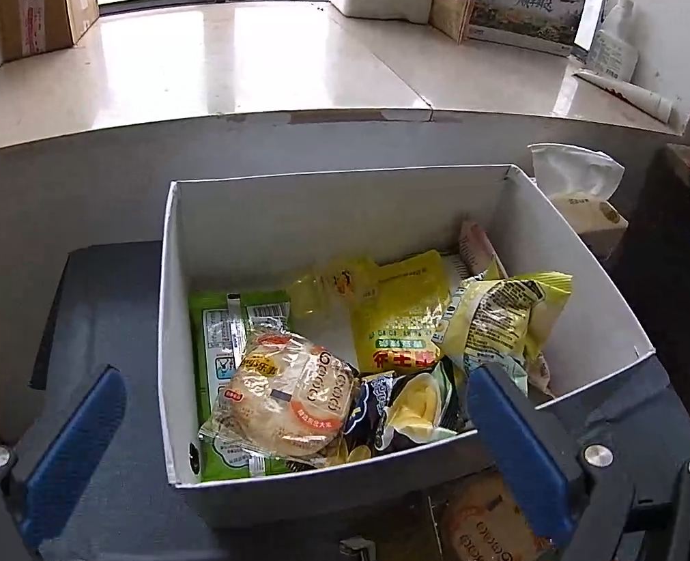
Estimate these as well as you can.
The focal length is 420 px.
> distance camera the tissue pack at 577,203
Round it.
roughly 39 centimeters
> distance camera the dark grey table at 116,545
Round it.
roughly 20 centimeters
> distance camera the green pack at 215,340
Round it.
roughly 29 centimeters
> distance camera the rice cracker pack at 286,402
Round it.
roughly 24 centimeters
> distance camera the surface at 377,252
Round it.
roughly 37 centimeters
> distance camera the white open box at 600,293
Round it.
roughly 27 centimeters
